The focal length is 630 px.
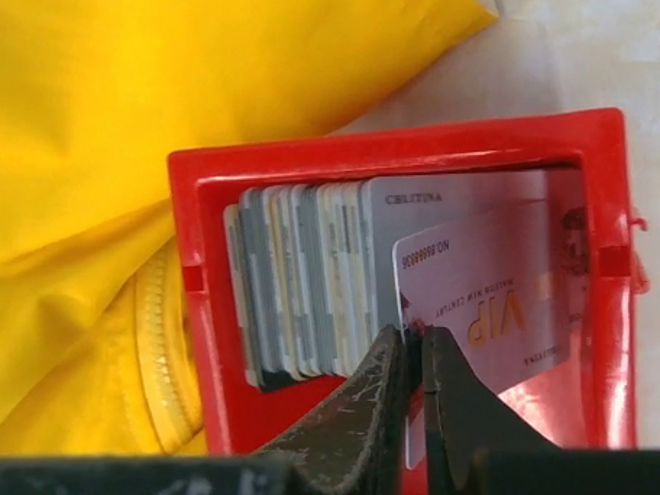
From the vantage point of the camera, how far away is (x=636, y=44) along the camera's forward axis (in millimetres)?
194

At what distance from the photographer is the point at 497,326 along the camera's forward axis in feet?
0.550

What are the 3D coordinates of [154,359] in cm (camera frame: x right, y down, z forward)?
(-5.9, 3.9, 22.8)

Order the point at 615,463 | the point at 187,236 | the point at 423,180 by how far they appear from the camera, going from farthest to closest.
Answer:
1. the point at 187,236
2. the point at 423,180
3. the point at 615,463

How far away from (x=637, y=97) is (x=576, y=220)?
5.1cm

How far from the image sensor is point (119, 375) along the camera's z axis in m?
0.232

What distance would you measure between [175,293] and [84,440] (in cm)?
6.1

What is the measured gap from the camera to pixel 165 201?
0.221 meters

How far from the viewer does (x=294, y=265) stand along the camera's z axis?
0.560ft

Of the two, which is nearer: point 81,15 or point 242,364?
point 242,364

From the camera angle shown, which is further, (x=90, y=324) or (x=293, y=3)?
(x=90, y=324)

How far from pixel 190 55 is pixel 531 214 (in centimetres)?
11.8

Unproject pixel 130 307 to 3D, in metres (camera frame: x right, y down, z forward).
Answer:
(-0.068, 0.021, 0.233)

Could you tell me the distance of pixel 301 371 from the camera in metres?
0.176

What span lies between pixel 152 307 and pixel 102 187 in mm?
44

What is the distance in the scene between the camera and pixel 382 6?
0.191 metres

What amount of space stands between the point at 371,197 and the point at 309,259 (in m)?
0.027

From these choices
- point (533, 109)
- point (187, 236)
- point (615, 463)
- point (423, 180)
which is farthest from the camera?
point (533, 109)

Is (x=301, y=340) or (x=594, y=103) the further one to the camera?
(x=594, y=103)

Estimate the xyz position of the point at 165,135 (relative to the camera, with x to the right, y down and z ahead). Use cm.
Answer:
(-5.1, -3.6, 21.2)

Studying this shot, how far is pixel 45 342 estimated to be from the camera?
219 millimetres

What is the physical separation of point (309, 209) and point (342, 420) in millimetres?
83

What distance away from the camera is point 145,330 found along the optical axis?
0.230 meters
